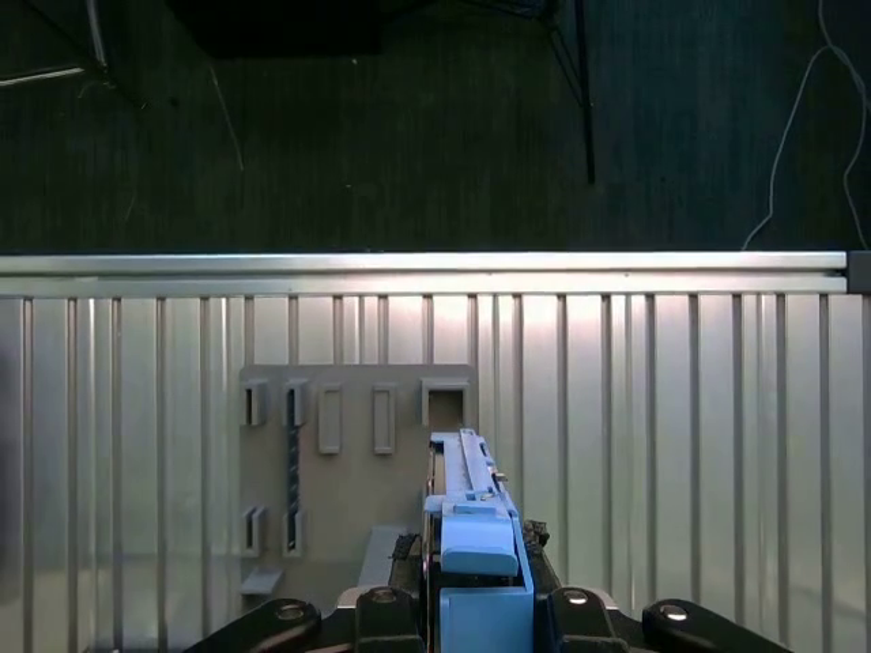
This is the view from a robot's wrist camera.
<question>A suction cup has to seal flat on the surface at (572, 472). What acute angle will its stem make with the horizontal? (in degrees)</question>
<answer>About 90 degrees</answer>
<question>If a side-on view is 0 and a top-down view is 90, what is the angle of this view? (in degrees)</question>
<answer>About 89 degrees</answer>
